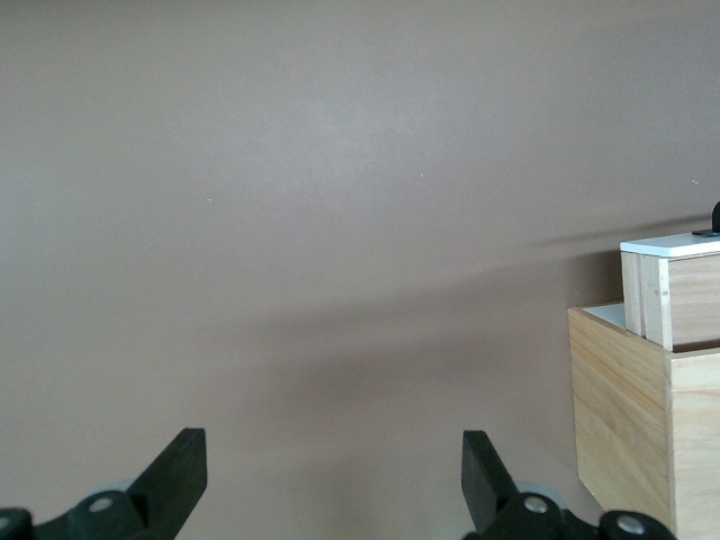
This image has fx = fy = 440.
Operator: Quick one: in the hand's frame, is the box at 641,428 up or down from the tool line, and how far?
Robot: down by 11.9 cm
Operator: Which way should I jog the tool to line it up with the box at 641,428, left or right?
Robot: right
